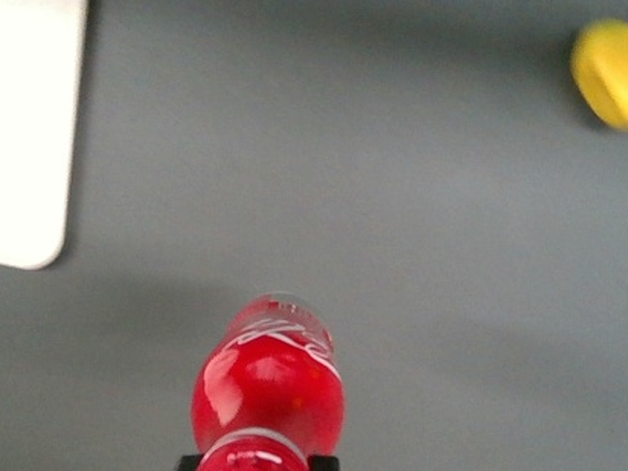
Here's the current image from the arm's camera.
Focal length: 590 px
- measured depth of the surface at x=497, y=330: 523 mm.
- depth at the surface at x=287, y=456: 130 mm.
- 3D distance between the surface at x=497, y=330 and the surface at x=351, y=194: 178 mm.
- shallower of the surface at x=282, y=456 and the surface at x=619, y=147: The surface at x=282, y=456.
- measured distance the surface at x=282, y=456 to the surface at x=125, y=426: 457 mm.
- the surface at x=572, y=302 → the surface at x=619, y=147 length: 135 mm.
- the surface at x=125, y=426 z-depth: 533 mm.
